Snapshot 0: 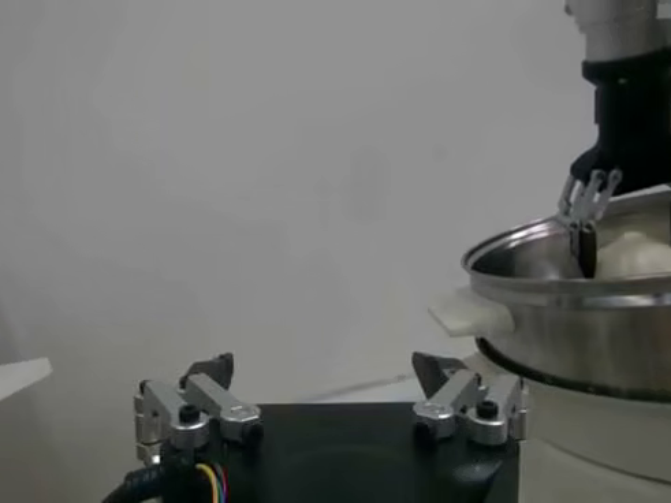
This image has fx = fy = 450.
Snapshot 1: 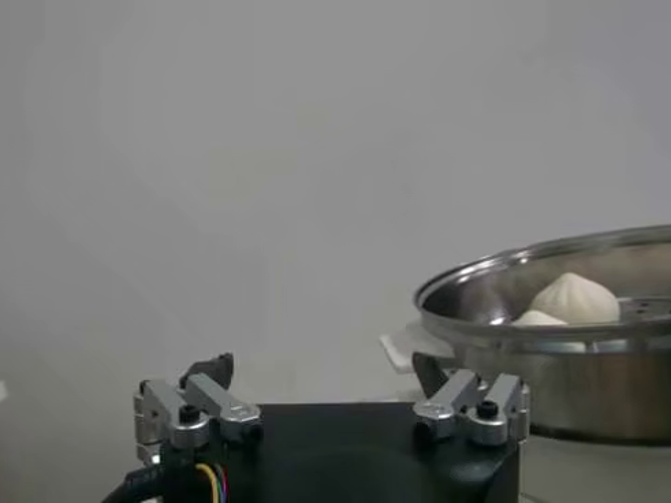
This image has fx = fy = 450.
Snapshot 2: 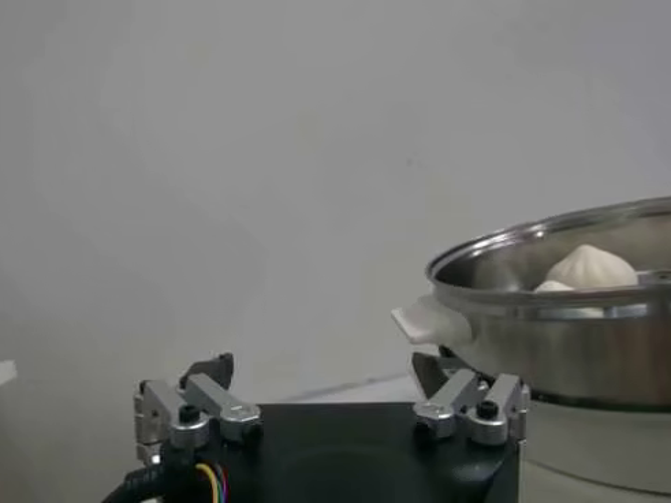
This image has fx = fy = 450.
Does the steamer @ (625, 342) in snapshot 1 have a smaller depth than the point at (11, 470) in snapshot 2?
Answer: Yes.
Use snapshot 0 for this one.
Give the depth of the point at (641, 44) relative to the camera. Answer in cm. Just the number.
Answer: 33.0
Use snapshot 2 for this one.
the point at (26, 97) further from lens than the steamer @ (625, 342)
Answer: Yes.
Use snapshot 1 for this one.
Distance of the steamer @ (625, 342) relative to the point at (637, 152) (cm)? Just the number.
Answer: 58.2
